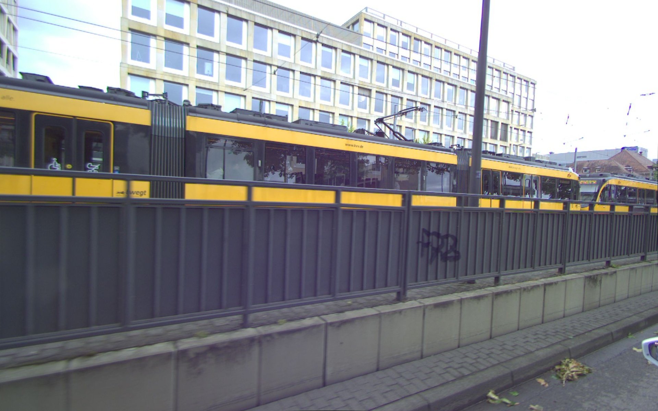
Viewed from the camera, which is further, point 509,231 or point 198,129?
point 198,129

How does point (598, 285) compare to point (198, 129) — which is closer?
point (598, 285)

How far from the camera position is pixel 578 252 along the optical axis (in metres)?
4.77

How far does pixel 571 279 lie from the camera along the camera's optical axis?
439 centimetres

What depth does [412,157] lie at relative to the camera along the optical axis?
13669mm

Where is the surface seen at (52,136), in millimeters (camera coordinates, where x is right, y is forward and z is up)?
(-7990, 9675, 1981)

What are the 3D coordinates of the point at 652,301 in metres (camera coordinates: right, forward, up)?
(4.80, 5.05, -1.35)

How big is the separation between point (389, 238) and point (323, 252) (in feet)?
2.25

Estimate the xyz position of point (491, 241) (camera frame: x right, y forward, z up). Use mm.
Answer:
(1755, 3695, -350)

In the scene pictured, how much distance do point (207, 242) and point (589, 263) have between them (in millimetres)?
5611

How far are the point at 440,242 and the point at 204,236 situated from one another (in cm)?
222

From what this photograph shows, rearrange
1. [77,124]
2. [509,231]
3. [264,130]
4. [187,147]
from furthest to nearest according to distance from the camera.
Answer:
[264,130] → [187,147] → [77,124] → [509,231]

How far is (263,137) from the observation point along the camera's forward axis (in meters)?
10.4

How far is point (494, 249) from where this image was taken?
12.2 ft

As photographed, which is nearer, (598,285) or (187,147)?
(598,285)

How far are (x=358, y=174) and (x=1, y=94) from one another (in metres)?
9.71

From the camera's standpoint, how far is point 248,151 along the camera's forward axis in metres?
11.8

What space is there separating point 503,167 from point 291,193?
38.4ft

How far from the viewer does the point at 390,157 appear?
1309 centimetres

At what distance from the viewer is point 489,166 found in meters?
16.4

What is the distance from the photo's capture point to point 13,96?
24.2ft

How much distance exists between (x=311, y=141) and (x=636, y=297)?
29.0 ft

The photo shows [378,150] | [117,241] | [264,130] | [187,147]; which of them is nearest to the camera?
[117,241]
